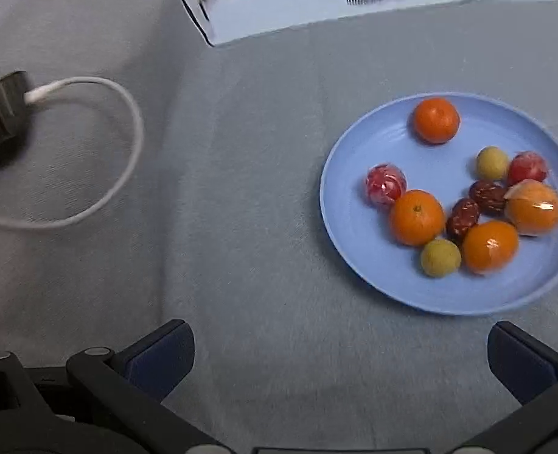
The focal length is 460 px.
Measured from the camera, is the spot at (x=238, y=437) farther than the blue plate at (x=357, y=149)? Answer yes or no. no
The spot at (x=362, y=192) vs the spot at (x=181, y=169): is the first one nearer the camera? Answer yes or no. yes
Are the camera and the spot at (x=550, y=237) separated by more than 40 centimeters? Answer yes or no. no
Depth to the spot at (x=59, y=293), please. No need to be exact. 22 centimeters
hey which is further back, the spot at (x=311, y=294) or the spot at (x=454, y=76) the spot at (x=454, y=76)
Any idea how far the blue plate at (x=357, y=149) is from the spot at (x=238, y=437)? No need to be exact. 23 centimeters
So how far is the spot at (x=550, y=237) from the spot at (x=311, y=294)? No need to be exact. 17 centimeters
